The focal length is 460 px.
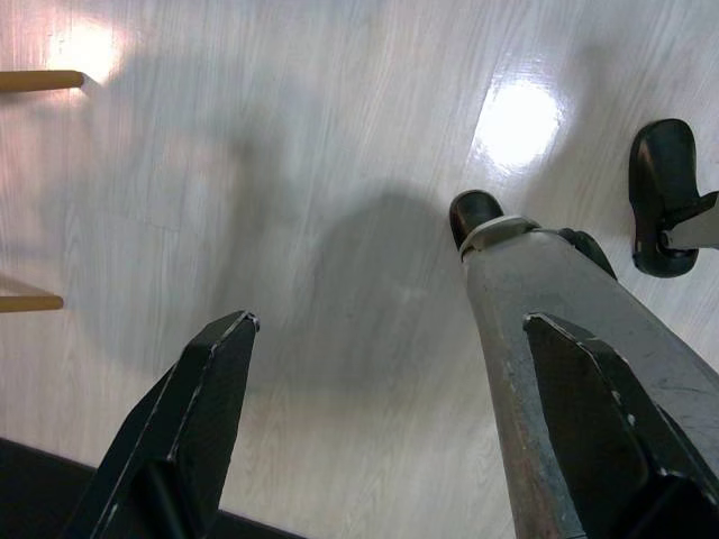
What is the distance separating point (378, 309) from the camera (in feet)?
2.085

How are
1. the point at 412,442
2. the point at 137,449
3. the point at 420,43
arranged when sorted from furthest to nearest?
the point at 412,442
the point at 420,43
the point at 137,449

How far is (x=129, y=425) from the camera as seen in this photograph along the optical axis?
7.2 centimetres

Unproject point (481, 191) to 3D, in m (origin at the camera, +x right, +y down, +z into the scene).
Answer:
(0.154, -0.095, 0.578)

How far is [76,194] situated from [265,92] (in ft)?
1.004

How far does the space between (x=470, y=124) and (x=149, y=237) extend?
0.455 m

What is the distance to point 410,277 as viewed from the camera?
0.619 meters

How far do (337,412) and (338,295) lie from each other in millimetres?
183

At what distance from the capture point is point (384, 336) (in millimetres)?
645

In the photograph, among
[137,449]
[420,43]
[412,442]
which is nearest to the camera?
[137,449]

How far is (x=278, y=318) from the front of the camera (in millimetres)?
653

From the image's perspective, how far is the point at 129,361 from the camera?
27.06 inches

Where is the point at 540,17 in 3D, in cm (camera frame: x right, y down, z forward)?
(20.7, -28.4, 51.9)

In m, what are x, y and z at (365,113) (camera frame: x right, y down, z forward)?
(0.008, -0.190, 0.570)

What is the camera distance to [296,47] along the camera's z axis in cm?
55.7

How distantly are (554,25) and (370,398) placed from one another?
20.98 inches

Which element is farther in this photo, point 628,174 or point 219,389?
point 628,174

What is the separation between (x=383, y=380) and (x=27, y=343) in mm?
543

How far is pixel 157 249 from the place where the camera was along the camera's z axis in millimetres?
643

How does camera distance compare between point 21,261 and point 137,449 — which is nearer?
point 137,449

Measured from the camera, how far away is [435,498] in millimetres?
702

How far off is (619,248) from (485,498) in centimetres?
41.9

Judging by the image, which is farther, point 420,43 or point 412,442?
point 412,442
